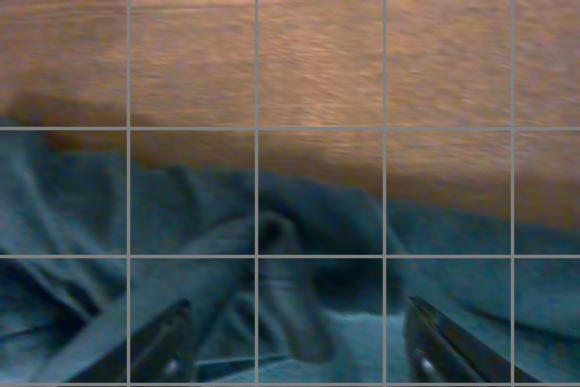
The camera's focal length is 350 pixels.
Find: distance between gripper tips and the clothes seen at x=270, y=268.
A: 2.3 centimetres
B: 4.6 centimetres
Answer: A
